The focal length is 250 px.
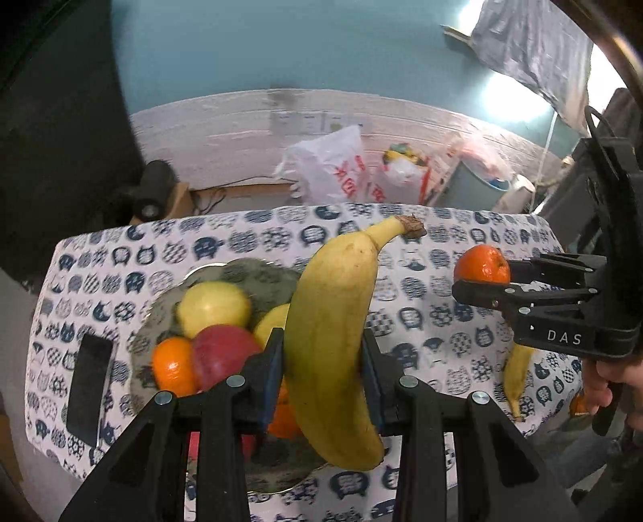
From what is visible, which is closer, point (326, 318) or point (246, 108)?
point (326, 318)

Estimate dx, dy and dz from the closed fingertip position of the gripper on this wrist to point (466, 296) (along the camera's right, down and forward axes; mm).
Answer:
(101, -17, 17)

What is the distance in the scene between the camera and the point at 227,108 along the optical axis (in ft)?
2.01

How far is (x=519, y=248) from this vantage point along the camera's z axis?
0.39 m

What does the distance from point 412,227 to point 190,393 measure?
0.774 feet

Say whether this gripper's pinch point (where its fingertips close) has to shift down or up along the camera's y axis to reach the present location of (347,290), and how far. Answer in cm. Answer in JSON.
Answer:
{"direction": "up", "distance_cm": 2.7}

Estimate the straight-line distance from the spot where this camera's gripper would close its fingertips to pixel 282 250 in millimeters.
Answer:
210

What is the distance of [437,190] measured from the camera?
2.713 feet

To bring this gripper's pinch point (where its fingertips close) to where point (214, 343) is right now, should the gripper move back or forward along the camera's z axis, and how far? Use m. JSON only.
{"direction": "forward", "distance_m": 0.049}

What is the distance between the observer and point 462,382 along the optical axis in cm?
24.7

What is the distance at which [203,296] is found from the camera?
227mm

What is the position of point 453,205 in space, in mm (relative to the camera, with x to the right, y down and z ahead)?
(536, -263, 864)

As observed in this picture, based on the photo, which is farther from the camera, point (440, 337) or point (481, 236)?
point (481, 236)

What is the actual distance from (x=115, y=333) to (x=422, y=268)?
0.45m

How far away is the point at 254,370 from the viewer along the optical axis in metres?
0.09

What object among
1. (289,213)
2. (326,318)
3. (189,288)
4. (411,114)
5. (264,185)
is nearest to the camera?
(326,318)

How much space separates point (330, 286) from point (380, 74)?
0.79m

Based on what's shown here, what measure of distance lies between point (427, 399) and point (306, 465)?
16.3 centimetres

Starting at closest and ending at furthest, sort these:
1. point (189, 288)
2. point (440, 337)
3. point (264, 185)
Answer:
point (189, 288) < point (440, 337) < point (264, 185)

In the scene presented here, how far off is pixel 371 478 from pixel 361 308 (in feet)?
0.67

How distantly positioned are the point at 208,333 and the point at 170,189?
2.483ft

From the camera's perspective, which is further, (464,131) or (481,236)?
(464,131)

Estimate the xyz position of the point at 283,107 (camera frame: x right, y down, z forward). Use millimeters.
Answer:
(-113, -515, 649)

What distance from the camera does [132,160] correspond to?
0.60m

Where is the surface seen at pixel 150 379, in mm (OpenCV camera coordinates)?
(-191, 123, 210)

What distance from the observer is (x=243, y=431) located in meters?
0.07

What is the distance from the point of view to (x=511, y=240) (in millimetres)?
385
